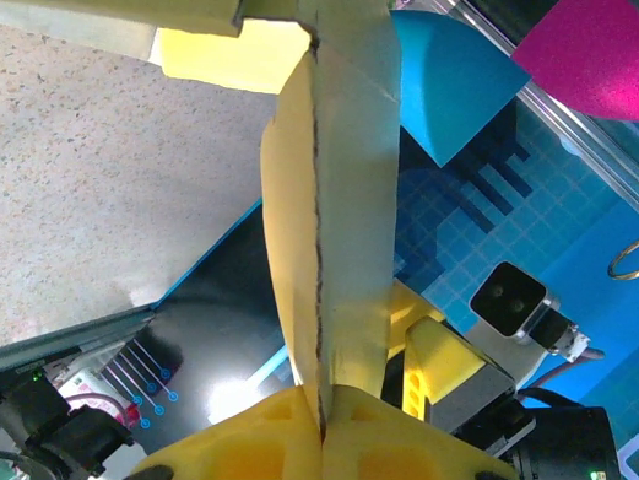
What distance is the spot at (296, 474) from the camera at?
[A] 13 centimeters [B] 3 centimeters [C] 6 centimeters
Answer: C
How far is the spot at (503, 23) from me, looking through this camera?
[A] 292 centimeters [B] 185 centimeters [C] 118 centimeters [D] 75 centimeters
Answer: D
How far is the spot at (451, 49) from where the picture was taken?
[A] 14 centimeters [B] 45 centimeters [C] 30 centimeters [D] 21 centimeters
Answer: C
How far does the spot at (27, 382) lie from the point of view of this shot?
[A] 52 centimeters [B] 94 centimeters
Answer: A
Tell me how far into the scene the spot at (74, 224) sits, measured from the camera.
[A] 37 centimeters [B] 62 centimeters [C] 22 centimeters [D] 13 centimeters
Answer: A
depth from camera for the spot at (245, 274)
[A] 167 centimeters [B] 83 centimeters [C] 118 centimeters [D] 59 centimeters
Answer: B
Distance of the spot at (95, 421) from the lens?
[A] 99 centimeters [B] 53 centimeters
Answer: B
From the spot at (74, 224), how far is the spot at (503, 23)?
[A] 121 centimeters [B] 69 centimeters [C] 211 centimeters
Answer: B
